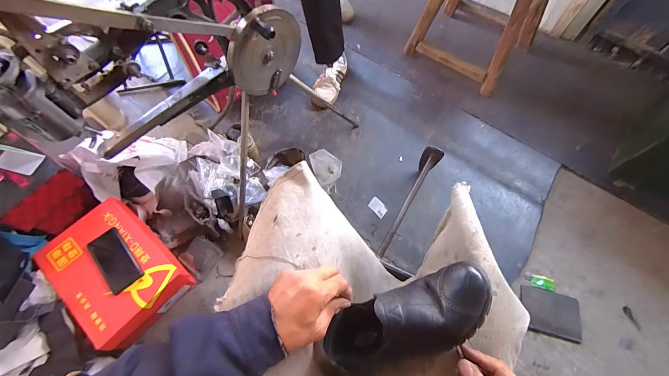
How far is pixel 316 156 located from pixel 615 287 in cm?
89.6

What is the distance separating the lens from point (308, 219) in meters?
0.445

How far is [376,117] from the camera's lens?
102.8 centimetres

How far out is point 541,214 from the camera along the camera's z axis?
910mm

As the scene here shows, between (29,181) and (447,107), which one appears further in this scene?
(447,107)

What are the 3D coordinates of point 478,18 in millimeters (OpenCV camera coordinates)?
(562, -660, 1163)

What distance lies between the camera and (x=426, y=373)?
0.368 meters

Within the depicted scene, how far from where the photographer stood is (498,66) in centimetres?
98.9

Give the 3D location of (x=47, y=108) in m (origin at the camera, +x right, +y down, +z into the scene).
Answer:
(-0.344, -0.096, 0.358)

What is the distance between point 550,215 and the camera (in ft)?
2.998

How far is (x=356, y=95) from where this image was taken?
105.8 cm

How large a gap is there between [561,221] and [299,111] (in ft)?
2.920

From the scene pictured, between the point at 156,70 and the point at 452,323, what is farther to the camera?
the point at 156,70

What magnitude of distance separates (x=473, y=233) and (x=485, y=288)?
0.109 meters

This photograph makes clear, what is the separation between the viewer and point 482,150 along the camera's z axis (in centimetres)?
99.9

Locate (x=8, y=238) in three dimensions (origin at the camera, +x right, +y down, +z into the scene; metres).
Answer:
(-0.690, 0.107, 0.631)

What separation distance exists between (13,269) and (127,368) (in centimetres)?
54.1

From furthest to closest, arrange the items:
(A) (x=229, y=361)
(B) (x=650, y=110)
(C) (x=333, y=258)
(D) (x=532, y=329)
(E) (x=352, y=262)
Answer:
(B) (x=650, y=110), (D) (x=532, y=329), (E) (x=352, y=262), (C) (x=333, y=258), (A) (x=229, y=361)

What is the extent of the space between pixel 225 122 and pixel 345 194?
0.447 m

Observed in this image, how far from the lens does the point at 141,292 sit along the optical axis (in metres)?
0.652

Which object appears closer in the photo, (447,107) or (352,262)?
(352,262)

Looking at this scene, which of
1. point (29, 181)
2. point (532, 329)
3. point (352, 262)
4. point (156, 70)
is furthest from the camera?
point (156, 70)

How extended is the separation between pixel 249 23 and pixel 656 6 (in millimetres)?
1290
